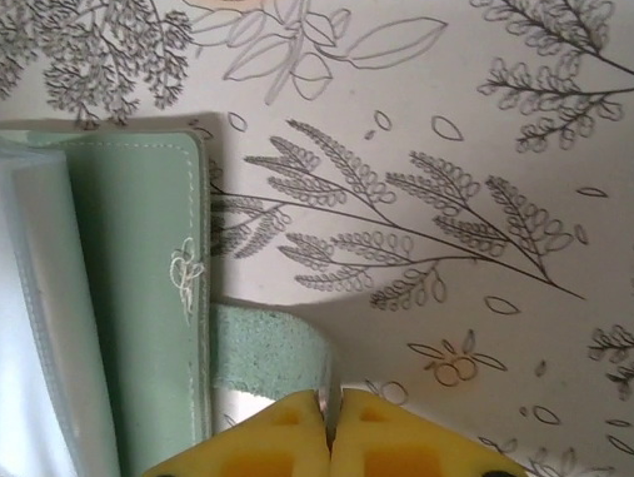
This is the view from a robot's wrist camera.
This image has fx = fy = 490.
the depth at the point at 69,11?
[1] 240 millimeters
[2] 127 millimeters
[2]
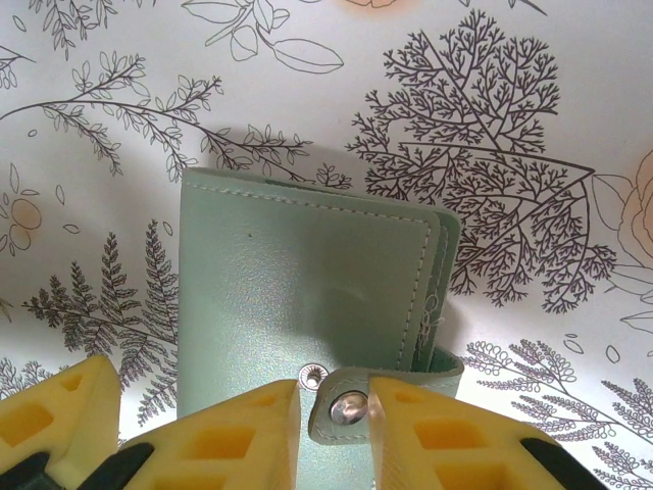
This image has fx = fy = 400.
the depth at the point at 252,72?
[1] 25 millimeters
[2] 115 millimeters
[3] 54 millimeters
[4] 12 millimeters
[2]
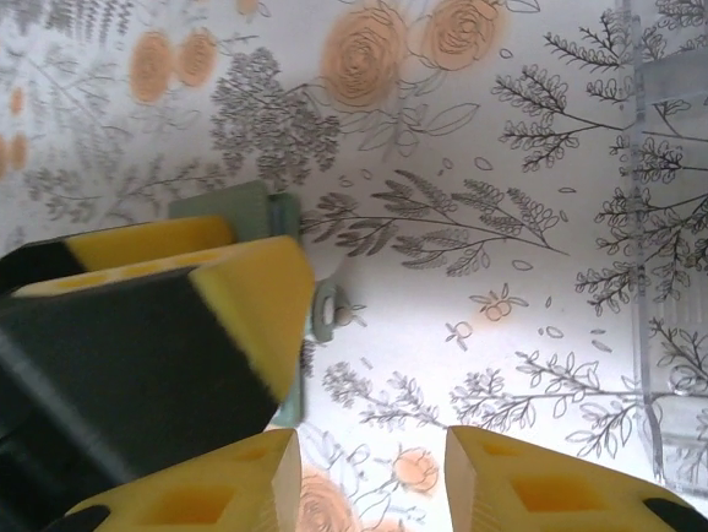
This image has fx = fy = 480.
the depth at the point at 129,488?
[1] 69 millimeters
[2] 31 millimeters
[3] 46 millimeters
[1]
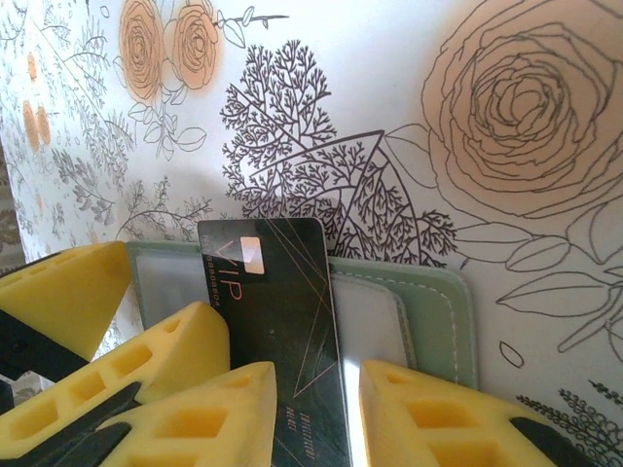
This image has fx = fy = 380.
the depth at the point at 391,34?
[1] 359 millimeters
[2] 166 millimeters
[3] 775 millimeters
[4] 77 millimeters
[4]
